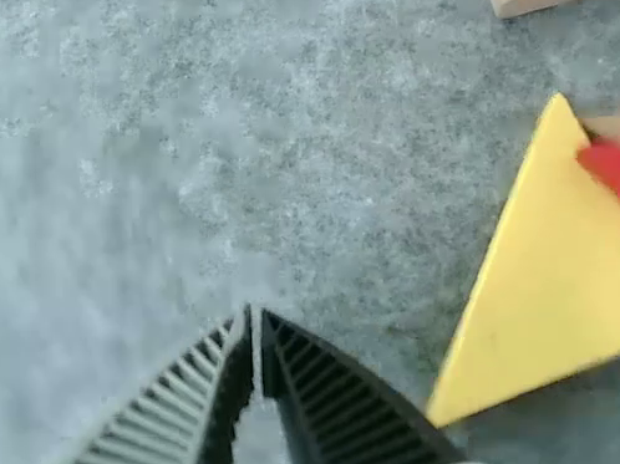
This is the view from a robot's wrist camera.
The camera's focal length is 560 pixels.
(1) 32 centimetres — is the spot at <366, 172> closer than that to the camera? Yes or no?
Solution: Yes.
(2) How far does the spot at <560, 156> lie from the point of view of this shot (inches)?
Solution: About 5.0 inches from the camera.
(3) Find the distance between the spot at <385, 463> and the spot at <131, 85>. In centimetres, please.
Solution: roughly 12.5 centimetres
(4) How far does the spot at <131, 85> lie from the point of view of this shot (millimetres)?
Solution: Maybe 160 millimetres.
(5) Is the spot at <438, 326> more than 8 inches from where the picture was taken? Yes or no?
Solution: No.
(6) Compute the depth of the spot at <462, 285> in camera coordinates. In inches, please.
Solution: Roughly 5.1 inches from the viewpoint.
